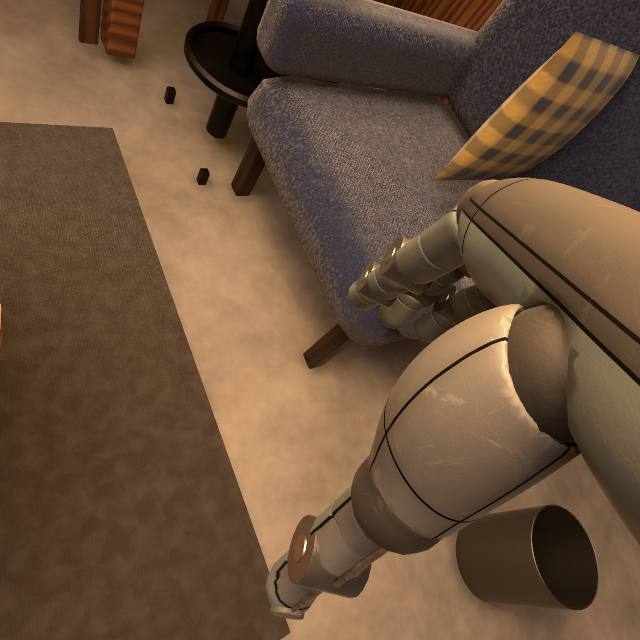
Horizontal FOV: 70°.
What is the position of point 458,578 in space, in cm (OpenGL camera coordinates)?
(43.0, -80.3, -141.7)

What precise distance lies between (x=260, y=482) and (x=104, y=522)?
0.394m

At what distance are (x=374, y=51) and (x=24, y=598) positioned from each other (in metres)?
1.607

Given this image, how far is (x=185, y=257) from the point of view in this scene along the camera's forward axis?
1.469m

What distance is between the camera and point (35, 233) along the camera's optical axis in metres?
1.272

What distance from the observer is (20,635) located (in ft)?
2.969

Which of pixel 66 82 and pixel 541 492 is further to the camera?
pixel 541 492

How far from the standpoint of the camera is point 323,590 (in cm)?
13.8

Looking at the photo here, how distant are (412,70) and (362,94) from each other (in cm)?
17.7

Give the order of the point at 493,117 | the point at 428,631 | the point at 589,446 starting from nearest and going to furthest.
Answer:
the point at 589,446
the point at 493,117
the point at 428,631

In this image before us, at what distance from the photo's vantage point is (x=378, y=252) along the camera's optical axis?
1.182 metres

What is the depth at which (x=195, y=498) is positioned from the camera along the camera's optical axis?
3.816ft

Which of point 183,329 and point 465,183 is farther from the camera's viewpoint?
point 465,183

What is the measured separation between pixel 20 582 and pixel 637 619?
201.9 cm

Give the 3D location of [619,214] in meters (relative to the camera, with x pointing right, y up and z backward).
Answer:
(0.058, 0.020, -0.088)

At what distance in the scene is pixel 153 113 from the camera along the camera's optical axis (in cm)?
167.5

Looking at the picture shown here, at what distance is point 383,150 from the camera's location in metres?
1.398

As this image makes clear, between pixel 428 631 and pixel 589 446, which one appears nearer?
pixel 589 446

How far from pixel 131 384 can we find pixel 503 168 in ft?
4.061

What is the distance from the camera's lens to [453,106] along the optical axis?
1687 mm

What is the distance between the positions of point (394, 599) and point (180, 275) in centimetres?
114.4

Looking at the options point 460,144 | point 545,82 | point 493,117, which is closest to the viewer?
point 545,82

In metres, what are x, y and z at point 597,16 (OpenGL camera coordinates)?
(0.755, 0.826, -1.242)
